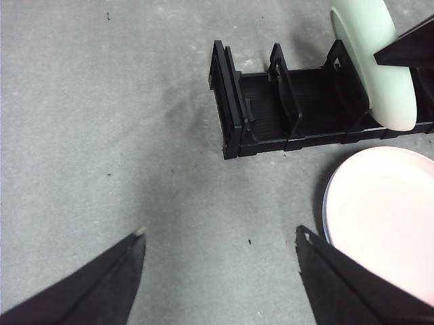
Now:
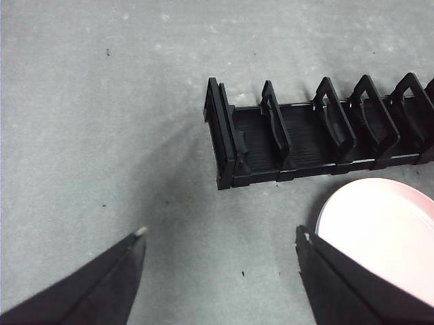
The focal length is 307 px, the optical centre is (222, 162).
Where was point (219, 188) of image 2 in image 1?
[225, 157]
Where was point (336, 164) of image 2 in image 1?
[346, 133]
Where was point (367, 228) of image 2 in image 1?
[376, 197]
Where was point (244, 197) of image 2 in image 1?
[251, 166]
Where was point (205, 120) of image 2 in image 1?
[211, 88]
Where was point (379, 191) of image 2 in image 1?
[390, 161]
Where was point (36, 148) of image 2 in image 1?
[38, 117]
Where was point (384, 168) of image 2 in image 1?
[395, 137]
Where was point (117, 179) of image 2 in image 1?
[121, 148]
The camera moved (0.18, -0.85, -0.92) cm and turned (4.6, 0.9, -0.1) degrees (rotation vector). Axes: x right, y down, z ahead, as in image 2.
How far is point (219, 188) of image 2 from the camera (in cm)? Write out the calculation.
Same point in image 1: (225, 157)
Lens distortion: small
With the camera's turn undone = (225, 157) rotated by (-4.6, -0.9, 0.1) degrees = (220, 182)
Shift in y = 182 - 188 = -6 px, too small to triangulate
Depth ~ 39.2 cm
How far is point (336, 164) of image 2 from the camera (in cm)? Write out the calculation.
Same point in image 1: (346, 133)
Lens distortion: small
With the camera's turn undone = (346, 133) rotated by (-4.6, -0.9, 0.1) degrees = (340, 158)
Shift in y = 158 - 164 = -6 px, too small to triangulate
Depth ~ 41.4 cm
